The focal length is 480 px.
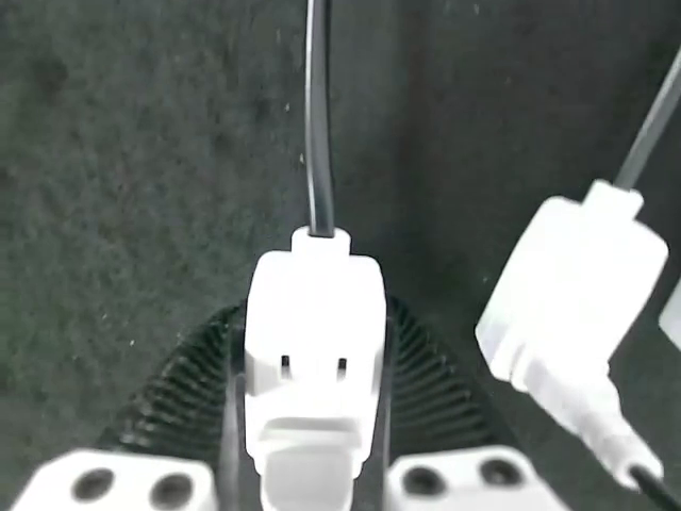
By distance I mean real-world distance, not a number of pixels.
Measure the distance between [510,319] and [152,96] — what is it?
11.1 cm

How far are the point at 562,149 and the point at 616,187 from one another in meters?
0.016

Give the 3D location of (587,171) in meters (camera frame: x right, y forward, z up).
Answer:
(0.067, 0.129, 0.020)

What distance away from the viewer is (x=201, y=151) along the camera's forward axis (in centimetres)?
13.0

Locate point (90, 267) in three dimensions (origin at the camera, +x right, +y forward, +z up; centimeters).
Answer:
(-7.3, 14.6, -0.6)

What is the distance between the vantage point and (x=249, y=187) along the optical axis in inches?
5.27

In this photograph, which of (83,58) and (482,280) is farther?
(482,280)

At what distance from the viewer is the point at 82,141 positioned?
12.9 centimetres

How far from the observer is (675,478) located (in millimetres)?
178

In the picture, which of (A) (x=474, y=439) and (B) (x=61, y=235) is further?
(B) (x=61, y=235)

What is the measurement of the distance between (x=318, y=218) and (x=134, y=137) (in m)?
0.058

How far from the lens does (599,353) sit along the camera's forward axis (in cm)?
12.1

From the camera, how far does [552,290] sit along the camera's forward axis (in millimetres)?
124

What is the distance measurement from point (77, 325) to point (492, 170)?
13.5 centimetres

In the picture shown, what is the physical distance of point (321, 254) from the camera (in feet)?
0.357

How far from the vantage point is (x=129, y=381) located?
166 millimetres
